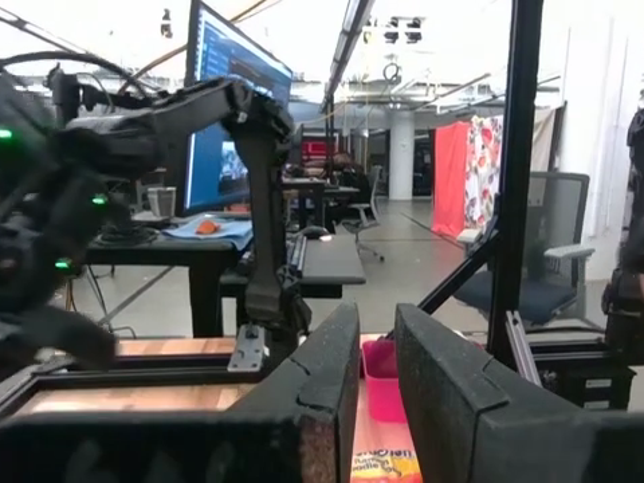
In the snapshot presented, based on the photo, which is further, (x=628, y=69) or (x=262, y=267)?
(x=628, y=69)

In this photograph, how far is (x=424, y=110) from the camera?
17.030 feet

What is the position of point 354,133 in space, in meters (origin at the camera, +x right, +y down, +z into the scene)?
(0.398, -1.299, 5.234)

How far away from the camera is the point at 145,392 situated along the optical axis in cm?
65.3

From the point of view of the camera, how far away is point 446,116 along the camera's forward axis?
5.184 m

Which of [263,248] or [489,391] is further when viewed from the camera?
[263,248]

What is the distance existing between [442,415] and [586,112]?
14.037 feet

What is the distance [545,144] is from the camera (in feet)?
11.818

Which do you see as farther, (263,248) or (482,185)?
(482,185)

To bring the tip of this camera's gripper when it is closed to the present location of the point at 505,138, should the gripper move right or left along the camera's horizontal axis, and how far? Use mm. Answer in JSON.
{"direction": "right", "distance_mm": 256}

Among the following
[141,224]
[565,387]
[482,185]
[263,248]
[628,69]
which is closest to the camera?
[263,248]

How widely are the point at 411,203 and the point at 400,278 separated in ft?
5.520

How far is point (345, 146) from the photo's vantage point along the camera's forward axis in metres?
5.230

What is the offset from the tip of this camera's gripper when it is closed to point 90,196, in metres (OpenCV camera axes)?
(-0.202, -0.057, 0.250)

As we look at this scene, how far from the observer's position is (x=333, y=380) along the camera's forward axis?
6.6 cm

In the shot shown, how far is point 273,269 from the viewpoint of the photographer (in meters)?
0.639

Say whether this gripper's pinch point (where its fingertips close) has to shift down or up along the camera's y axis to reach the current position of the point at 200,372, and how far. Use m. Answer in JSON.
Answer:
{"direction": "down", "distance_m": 0.184}

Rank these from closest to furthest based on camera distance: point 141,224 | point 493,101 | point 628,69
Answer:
point 141,224 < point 628,69 < point 493,101

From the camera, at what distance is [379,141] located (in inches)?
207.40

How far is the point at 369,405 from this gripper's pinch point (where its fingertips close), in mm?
518

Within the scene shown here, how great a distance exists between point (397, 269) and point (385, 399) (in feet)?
12.232

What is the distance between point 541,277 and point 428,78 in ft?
11.482

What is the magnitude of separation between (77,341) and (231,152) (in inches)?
33.36

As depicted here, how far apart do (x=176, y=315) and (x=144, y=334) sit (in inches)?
13.79

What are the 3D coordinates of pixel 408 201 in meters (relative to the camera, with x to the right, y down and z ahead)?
(1.078, -0.492, 5.385)

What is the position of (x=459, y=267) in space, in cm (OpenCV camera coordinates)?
(21.7, 4.1, 67.8)

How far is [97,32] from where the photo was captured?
427.2 centimetres
